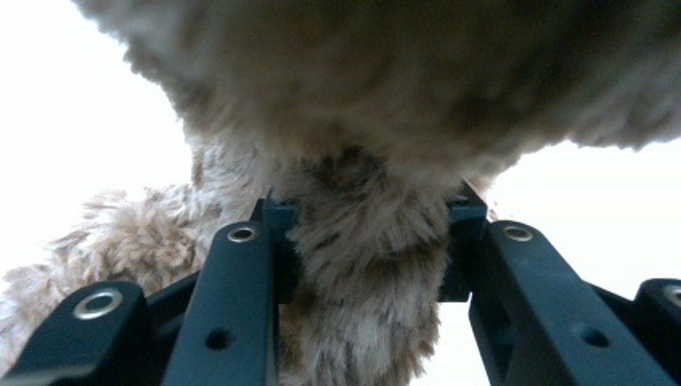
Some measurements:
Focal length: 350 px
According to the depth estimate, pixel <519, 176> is 23.1 centimetres from the camera.
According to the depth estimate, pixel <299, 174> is 8.2 centimetres from the camera.
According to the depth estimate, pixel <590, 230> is 20.8 centimetres from the camera.
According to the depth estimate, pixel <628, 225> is 21.3 centimetres from the camera.
